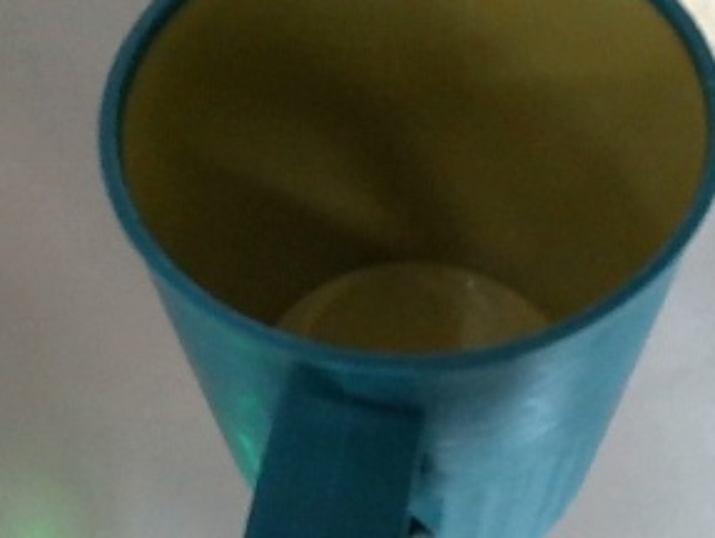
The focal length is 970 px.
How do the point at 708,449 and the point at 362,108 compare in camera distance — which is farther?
the point at 708,449

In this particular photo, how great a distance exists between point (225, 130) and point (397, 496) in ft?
0.247

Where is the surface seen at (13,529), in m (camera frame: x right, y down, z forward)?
(-0.303, 0.230, 0.866)

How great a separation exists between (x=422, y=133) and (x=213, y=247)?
44 mm

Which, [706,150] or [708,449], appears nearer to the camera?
[706,150]

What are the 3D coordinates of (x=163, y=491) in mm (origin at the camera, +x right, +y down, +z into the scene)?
(-170, 196, 855)

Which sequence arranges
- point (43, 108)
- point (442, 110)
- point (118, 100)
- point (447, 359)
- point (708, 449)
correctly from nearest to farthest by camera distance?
point (447, 359) < point (118, 100) < point (442, 110) < point (43, 108) < point (708, 449)

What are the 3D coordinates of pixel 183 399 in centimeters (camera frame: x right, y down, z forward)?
(-13.6, 10.2, 76.3)

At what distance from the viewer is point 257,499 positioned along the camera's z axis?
4.44 inches

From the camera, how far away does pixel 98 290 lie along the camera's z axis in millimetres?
664

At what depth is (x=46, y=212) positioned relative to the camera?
60.7 centimetres

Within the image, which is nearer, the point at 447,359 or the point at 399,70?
the point at 447,359

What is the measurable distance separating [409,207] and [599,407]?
74 millimetres

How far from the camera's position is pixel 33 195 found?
1.955 ft

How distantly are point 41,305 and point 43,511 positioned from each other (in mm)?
268

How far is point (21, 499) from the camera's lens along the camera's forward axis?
832mm

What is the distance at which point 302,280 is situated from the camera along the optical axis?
0.668 feet

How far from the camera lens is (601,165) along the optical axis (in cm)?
16.0

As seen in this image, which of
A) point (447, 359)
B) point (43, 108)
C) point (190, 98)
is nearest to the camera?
point (447, 359)

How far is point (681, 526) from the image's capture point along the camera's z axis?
1.073 meters

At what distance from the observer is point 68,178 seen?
590mm

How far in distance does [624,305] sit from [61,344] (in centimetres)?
63.9

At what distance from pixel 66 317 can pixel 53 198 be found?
111 mm
